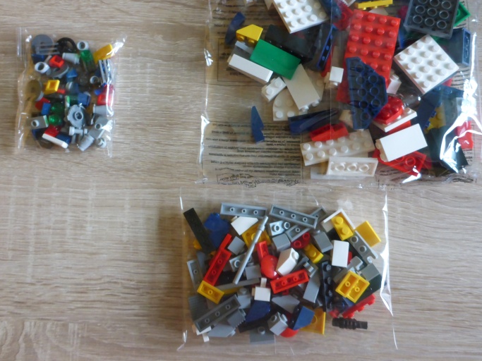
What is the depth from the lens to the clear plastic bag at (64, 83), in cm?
32.1
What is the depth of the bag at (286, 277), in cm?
29.9
